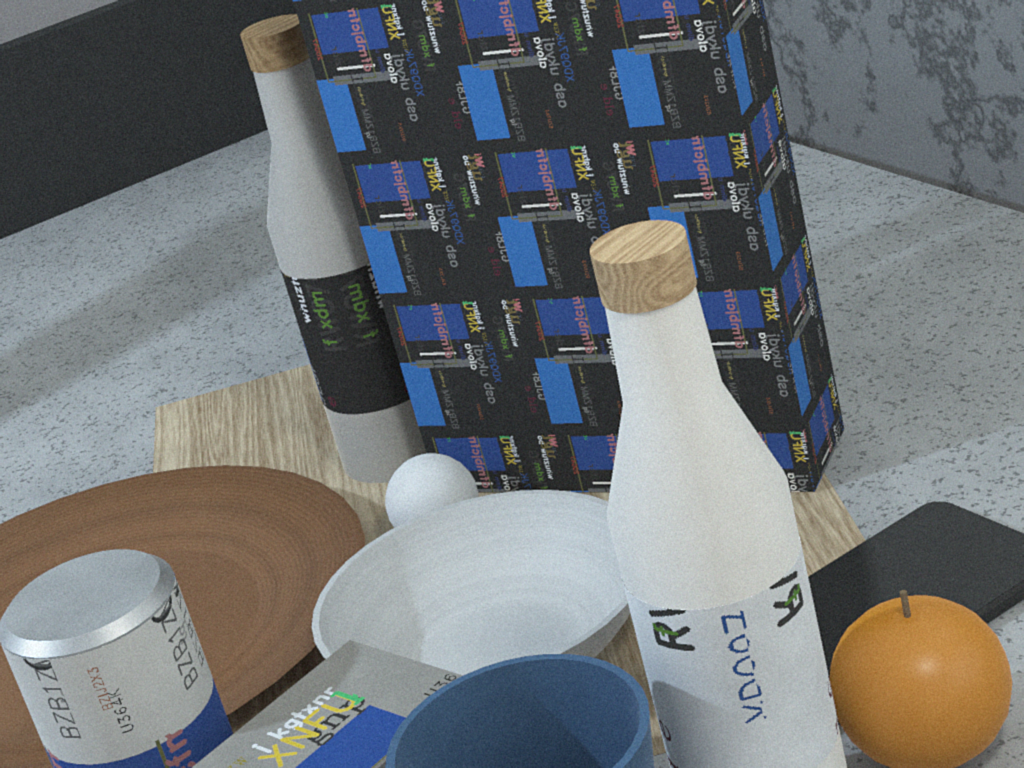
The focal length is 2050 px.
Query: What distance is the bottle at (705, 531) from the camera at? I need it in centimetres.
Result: 64.1 cm
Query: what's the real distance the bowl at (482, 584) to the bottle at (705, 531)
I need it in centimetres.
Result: 27.5 cm
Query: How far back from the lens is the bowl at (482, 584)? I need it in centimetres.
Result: 90.3 cm
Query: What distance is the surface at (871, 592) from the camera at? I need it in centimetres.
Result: 82.7 cm
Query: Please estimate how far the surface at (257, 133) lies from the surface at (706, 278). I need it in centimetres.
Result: 76.5 cm
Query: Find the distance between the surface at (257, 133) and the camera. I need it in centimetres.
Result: 158.2 cm
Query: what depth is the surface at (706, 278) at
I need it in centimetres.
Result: 88.6 cm
